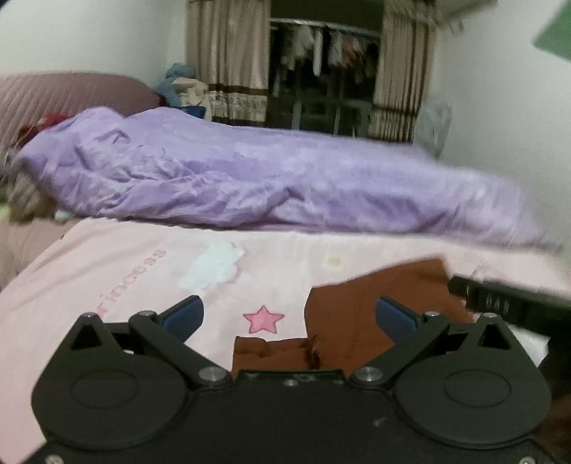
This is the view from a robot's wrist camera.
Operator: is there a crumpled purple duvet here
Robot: yep
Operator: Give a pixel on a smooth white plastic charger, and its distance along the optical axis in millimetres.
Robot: No smooth white plastic charger in view, so I can't say.
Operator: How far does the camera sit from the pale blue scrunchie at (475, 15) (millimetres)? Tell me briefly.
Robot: I'd need a view that shows the pale blue scrunchie, and this one doesn't.
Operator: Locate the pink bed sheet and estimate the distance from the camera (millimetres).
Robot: (143, 271), 377 millimeters
